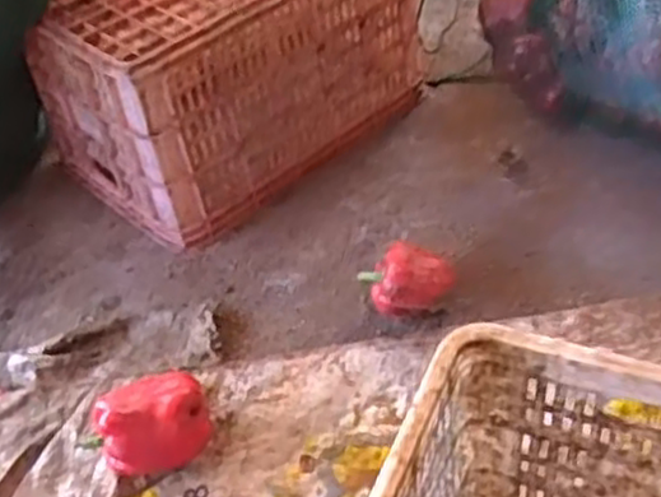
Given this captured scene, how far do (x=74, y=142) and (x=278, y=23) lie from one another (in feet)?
1.218

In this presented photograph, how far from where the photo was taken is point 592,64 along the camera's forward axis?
4.282ft

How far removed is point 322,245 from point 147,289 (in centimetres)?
24.2

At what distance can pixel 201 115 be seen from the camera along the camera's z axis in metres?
1.202

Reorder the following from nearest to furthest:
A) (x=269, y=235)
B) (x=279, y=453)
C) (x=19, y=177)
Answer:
(x=279, y=453)
(x=269, y=235)
(x=19, y=177)

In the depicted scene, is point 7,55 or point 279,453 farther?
point 7,55

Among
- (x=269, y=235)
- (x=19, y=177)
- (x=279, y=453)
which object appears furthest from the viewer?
(x=19, y=177)

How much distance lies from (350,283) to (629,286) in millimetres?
354

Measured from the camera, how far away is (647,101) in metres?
1.279

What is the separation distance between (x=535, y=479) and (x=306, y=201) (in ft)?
2.036

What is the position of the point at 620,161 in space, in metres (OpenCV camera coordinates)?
(0.424, -0.127, 1.329)

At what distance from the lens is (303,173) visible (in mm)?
1375

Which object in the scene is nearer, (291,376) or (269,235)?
(291,376)

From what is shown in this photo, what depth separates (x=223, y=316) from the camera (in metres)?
1.169

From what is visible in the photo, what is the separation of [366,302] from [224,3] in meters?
0.429

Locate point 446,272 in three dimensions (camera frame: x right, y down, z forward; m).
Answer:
(0.138, 0.028, 1.088)

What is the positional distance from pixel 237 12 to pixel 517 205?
45.7 centimetres

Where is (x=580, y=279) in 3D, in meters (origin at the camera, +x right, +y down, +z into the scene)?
(0.320, 0.040, 1.163)

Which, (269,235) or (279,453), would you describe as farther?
(269,235)

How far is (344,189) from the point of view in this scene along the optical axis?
1339mm

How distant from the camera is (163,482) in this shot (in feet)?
3.310

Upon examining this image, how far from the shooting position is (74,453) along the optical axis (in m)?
1.037

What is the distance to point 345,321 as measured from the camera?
1158 mm
